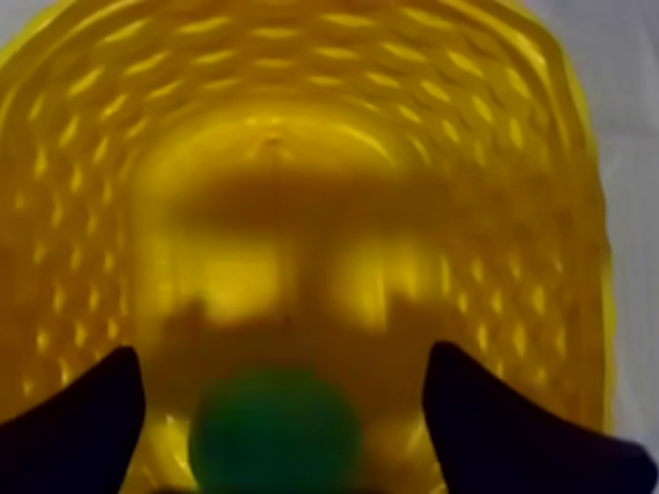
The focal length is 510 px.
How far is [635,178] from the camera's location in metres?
0.248

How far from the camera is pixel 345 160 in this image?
22.3cm

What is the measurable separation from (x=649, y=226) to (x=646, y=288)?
35 mm

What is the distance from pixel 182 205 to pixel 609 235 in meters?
0.214

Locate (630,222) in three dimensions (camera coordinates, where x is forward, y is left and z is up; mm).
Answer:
(245, -165, 13)

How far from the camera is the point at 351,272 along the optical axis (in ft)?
0.719

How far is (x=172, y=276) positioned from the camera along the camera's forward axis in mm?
203

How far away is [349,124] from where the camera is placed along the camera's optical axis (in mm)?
220

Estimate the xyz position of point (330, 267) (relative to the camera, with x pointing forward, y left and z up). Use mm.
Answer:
(218, -1, -9)

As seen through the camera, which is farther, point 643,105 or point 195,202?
point 643,105

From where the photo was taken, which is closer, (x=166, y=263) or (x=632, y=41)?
(x=166, y=263)

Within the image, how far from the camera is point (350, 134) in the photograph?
8.73 inches

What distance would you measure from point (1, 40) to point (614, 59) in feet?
1.125

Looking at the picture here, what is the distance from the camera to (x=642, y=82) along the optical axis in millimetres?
256

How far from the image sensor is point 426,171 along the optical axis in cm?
22.2

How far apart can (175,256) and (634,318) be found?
0.769 feet

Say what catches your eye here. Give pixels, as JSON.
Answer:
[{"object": "pear", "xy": [275, 431]}]
